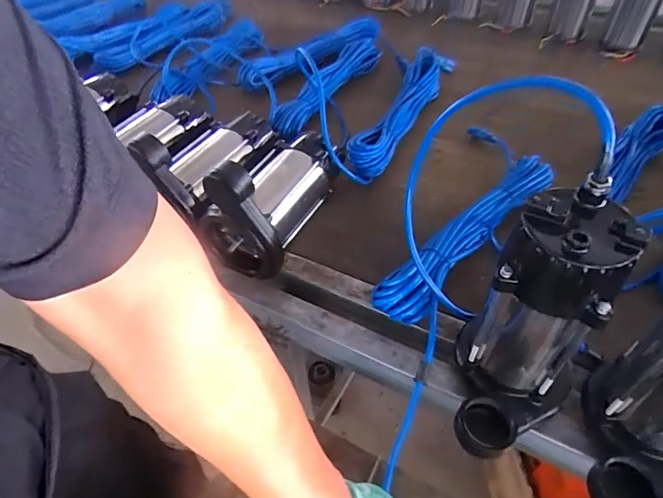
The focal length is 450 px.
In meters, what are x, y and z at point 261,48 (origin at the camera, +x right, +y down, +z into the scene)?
(-0.153, -0.439, 0.977)

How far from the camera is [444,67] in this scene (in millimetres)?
894

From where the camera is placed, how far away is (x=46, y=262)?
199mm

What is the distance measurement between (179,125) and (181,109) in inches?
1.06

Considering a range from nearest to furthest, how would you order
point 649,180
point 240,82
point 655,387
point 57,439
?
point 655,387 < point 57,439 < point 649,180 < point 240,82

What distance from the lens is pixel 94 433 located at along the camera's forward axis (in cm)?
50.4

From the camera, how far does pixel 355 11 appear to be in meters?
1.19

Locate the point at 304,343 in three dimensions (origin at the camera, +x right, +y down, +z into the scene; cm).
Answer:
(-3.4, 12.2, 57.2)

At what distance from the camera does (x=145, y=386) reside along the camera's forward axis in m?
0.26

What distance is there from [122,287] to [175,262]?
0.03m

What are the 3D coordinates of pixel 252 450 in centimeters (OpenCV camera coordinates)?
(-5.0, 12.6, 27.9)

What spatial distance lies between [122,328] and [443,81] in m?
0.86

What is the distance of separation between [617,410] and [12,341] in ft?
1.98

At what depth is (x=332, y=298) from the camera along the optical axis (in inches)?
23.38

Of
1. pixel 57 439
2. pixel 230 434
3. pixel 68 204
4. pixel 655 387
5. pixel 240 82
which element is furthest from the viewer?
pixel 240 82

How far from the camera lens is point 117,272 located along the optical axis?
22.0 cm

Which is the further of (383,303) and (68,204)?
(383,303)

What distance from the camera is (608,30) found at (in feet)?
3.27

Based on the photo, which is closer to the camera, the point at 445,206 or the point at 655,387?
the point at 655,387

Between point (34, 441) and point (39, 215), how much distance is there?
1.025 ft

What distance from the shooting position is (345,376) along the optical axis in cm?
108.1

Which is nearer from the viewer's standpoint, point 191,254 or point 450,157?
point 191,254
